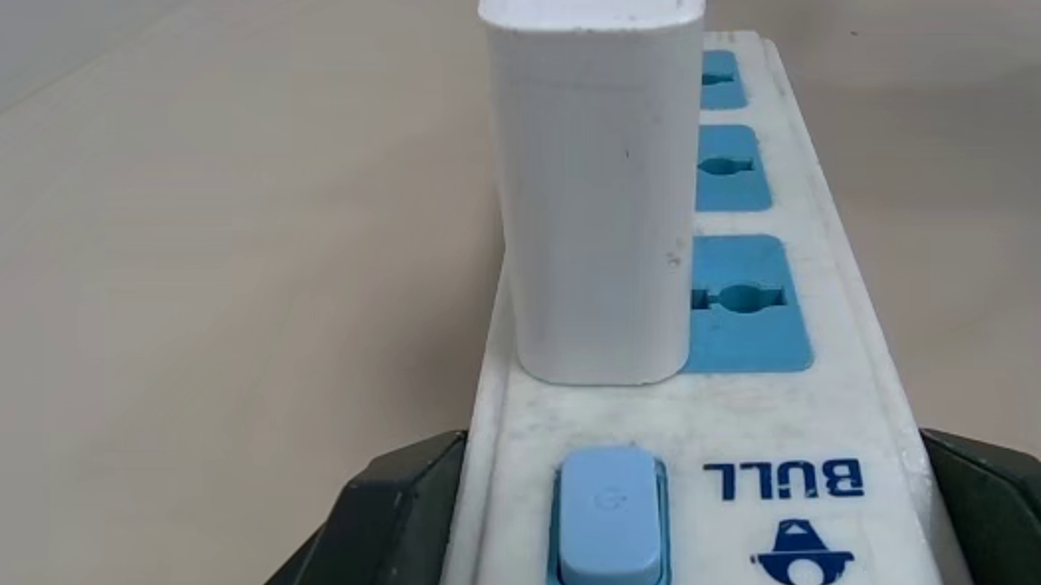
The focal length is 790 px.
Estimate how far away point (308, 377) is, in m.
0.149
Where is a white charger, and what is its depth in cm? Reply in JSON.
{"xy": [591, 153], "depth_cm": 8.3}
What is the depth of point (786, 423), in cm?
9.7
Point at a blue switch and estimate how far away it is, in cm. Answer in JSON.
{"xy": [607, 520], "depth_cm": 8.2}
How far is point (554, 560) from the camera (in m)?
0.082
